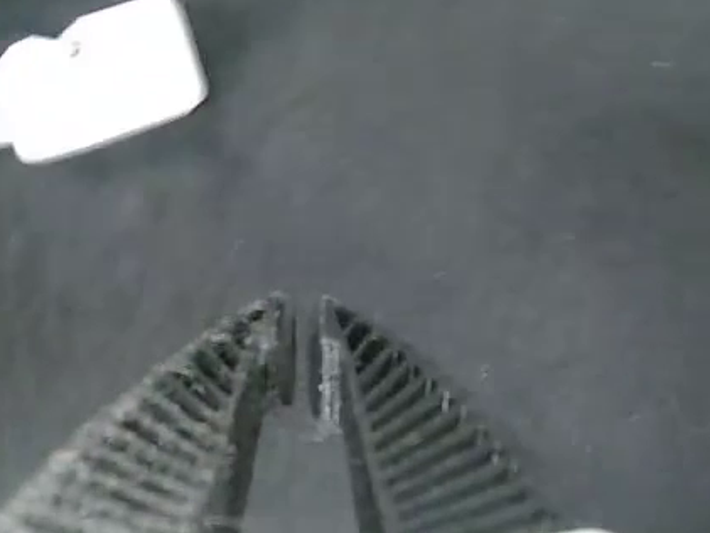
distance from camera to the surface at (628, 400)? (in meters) Approximately 0.248 m
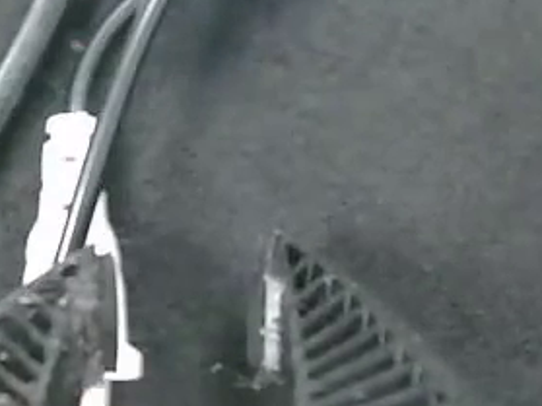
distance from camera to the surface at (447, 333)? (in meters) Approximately 0.157 m
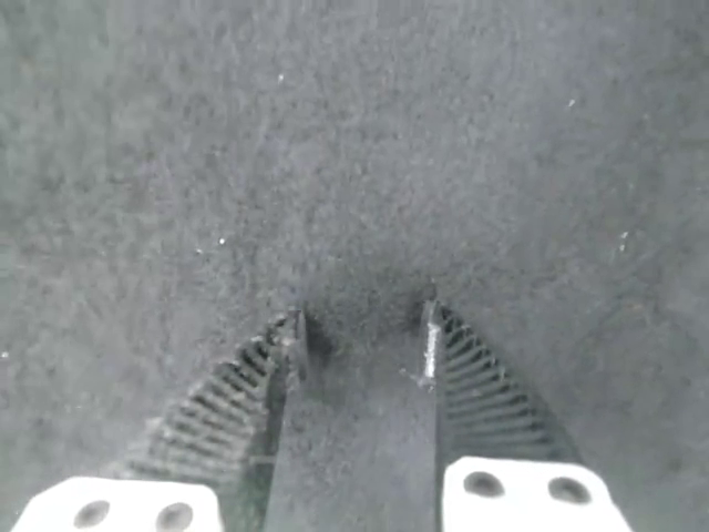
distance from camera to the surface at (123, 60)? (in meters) Approximately 0.108 m
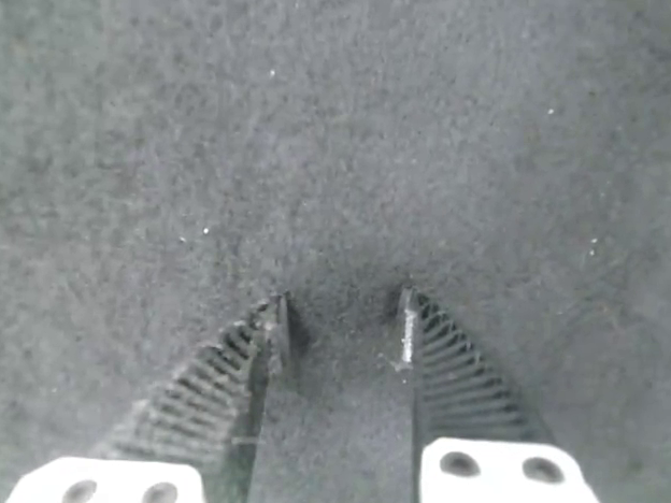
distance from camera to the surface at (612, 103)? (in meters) Approximately 0.113 m
